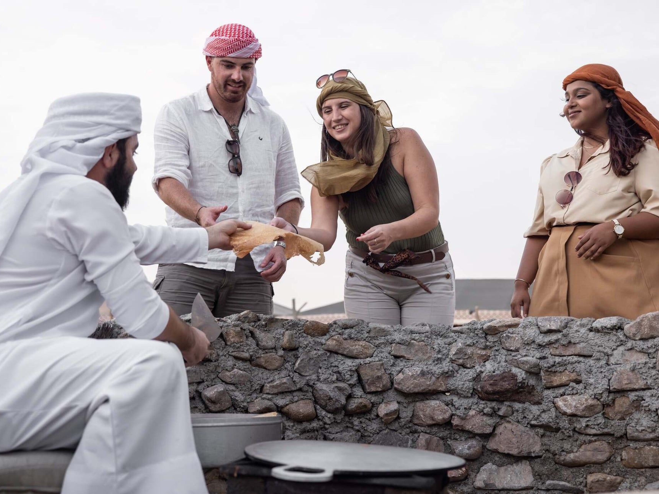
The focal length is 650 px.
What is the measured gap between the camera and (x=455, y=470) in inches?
125

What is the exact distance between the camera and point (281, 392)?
3.29m

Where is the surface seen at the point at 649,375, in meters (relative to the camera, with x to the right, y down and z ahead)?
(1.53, 0.61, 3.12)

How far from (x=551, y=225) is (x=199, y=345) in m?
2.02

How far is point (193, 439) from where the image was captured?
216 cm

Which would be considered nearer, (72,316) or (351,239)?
(72,316)

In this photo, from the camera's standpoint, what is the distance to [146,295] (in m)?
2.09

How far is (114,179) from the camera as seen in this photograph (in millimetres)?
2347

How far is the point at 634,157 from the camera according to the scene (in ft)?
10.5

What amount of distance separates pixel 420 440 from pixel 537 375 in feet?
2.21

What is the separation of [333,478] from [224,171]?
2.13 m

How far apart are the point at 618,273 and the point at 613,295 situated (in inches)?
4.9

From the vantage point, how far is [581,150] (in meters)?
3.49

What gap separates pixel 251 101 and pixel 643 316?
2431 mm

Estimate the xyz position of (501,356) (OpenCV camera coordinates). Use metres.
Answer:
(0.88, 0.56, 3.32)

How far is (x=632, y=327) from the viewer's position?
3.17 meters

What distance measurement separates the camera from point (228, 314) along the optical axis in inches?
141

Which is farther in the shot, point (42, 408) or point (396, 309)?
point (396, 309)

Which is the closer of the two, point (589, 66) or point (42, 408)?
point (42, 408)

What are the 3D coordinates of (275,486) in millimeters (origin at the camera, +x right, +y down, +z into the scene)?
(-162, 715, 1947)

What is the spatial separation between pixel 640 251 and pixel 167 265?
7.74 feet
